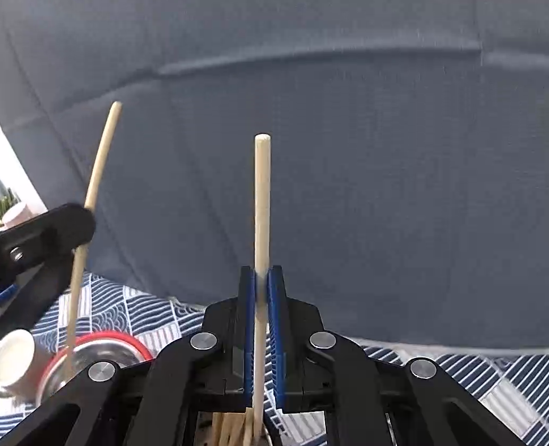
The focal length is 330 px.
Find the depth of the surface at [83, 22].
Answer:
7.8 inches
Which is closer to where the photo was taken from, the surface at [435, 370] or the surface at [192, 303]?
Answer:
The surface at [435, 370]
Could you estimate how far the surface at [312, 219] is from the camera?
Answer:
10.1 inches
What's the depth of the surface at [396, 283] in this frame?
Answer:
10.7 inches
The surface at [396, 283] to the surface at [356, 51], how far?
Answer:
7.7 inches
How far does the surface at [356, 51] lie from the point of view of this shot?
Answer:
6.3 inches
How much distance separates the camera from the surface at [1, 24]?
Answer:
8.8 inches
